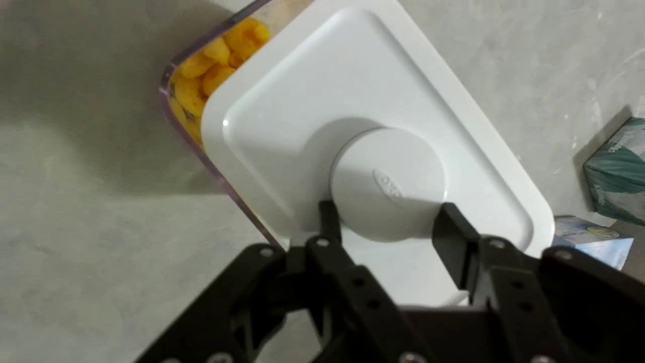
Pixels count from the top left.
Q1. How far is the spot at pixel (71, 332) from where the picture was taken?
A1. approx. 32.7 cm

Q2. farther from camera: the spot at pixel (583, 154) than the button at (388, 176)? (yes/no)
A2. yes

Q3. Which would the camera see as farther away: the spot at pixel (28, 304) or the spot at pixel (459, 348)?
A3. the spot at pixel (28, 304)

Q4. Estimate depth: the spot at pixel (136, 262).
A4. approx. 33.2 cm

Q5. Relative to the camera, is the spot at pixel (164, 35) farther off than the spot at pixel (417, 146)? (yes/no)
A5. yes

